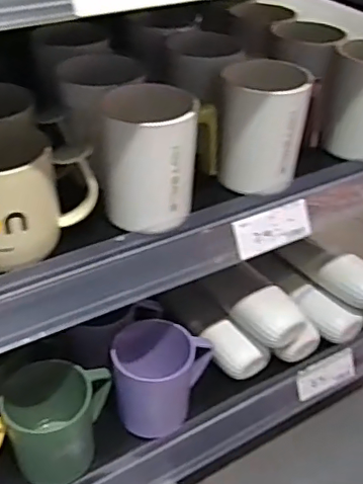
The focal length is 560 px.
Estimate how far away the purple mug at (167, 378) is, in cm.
59.2
